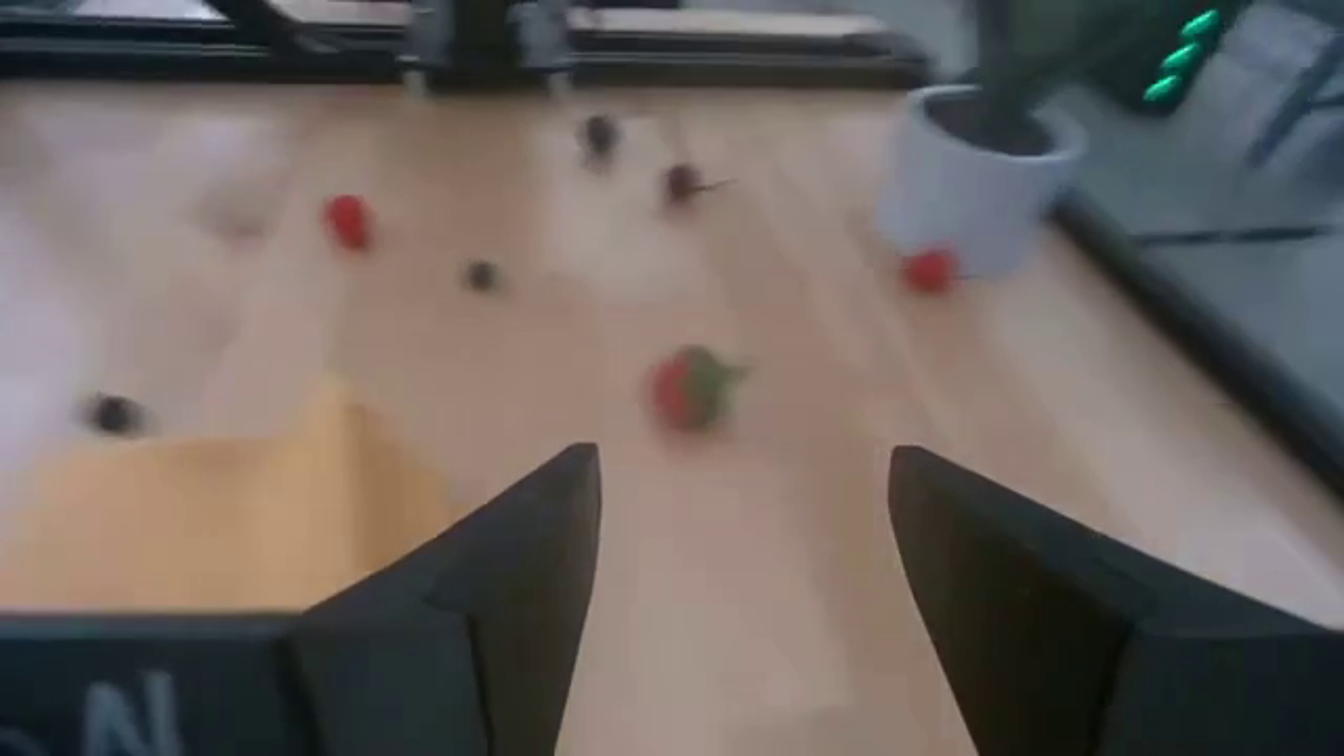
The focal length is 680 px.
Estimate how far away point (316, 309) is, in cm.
31.7
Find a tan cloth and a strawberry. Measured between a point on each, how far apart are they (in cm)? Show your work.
Tan cloth: at (202, 526), depth ~ 20.8 cm
Strawberry: at (694, 376), depth ~ 28.5 cm
Difference in the image plane ~ 16.2 cm
Depth difference = 28.5 - 20.8 = 7.7 cm
Straight-line distance = sqrt(difference in the image plane**2 + depth difference**2) = sqrt(16.2**2 + 7.7**2) = 17.9 cm
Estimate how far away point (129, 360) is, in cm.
28.4
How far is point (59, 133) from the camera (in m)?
0.40
